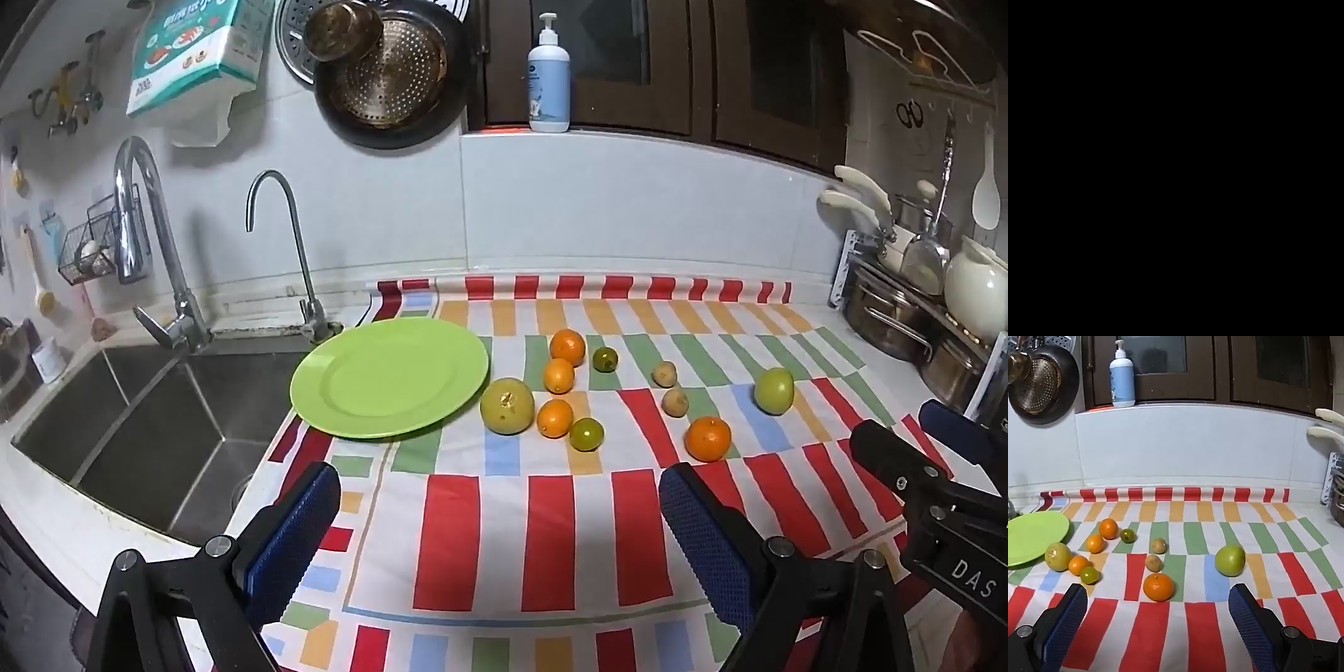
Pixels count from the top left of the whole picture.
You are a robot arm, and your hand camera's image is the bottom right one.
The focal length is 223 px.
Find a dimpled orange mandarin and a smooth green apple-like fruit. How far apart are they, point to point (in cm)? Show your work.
Dimpled orange mandarin: pixel (1159, 587), depth ≈ 29.0 cm
Smooth green apple-like fruit: pixel (1229, 560), depth ≈ 31.8 cm
Offset in the image plane ≈ 10.9 cm
Depth offset = 31.8 - 29.0 = 2.8 cm
Distance = sqrt(offset in the image plane^2 + depth offset^2) = sqrt(10.9^2 + 2.8^2) = 11.3 cm
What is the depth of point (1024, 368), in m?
0.378
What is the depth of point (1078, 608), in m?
0.100
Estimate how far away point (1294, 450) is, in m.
0.508
